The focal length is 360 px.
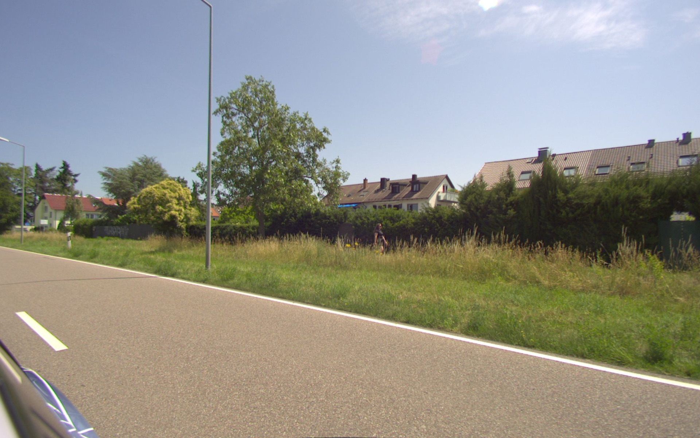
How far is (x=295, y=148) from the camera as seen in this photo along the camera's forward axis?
24.2 meters

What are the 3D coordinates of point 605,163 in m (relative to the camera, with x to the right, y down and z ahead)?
(27.39, -5.58, 38.25)

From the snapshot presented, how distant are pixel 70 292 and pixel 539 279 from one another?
10.6m

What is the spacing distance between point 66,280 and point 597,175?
18.6m

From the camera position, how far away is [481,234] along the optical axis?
54.5ft

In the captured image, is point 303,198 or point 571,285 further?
point 303,198

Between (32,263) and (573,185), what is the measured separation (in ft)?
74.5

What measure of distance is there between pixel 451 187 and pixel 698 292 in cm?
5163

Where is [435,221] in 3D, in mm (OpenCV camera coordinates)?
(4542, 197, 18156)

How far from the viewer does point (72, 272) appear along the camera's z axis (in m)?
12.3

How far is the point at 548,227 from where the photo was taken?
14836 mm

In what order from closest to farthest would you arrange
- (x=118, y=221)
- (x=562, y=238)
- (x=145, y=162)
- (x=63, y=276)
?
(x=63, y=276) → (x=562, y=238) → (x=118, y=221) → (x=145, y=162)

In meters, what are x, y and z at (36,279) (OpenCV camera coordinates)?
(-8.90, 1.74, 10.50)

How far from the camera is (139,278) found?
10748 mm

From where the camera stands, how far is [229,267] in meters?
11.7

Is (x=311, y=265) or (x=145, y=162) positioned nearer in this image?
(x=311, y=265)

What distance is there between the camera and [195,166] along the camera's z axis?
22.8 m

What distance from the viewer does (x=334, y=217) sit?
74.8 ft

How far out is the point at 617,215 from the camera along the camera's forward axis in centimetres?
1312

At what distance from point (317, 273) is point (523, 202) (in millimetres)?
9929

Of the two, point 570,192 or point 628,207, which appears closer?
point 628,207

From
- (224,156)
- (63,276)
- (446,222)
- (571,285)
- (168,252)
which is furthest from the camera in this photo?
(224,156)

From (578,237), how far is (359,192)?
165 ft
